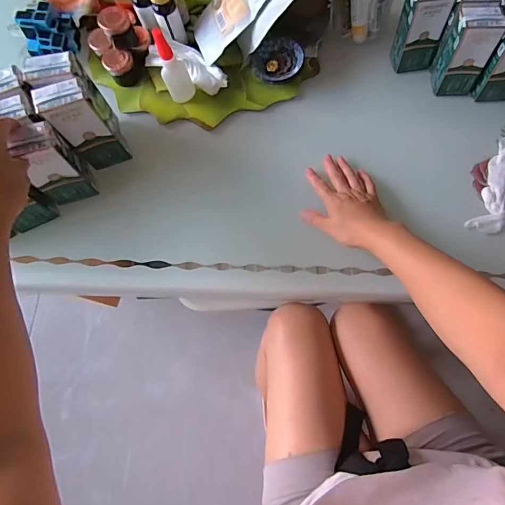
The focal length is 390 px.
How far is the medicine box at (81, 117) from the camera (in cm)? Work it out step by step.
Opposite edges: (55, 83), (112, 166)
Physical size ≈ 13.1 cm
Size in pixels = √((112 - 55)² + (166 - 83)²) = 101 px
Depth = focal length · physical size / size in pixels = 390 · 13.1 / 101 = 50.6 cm
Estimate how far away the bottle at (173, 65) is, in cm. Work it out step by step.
Opposite edges: (153, 28), (188, 102)
Physical size ≈ 11.6 cm
Size in pixels = √((188 - 153)² + (102 - 28)²) = 82 px
Depth = focal length · physical size / size in pixels = 390 · 11.6 / 82 = 55.2 cm
